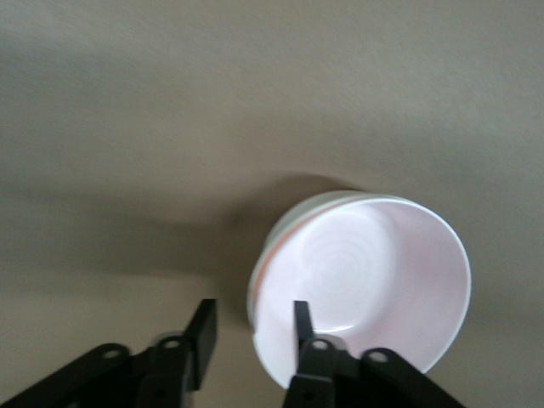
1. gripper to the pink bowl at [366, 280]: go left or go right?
right
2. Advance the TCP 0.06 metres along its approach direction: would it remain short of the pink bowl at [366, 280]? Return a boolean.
false
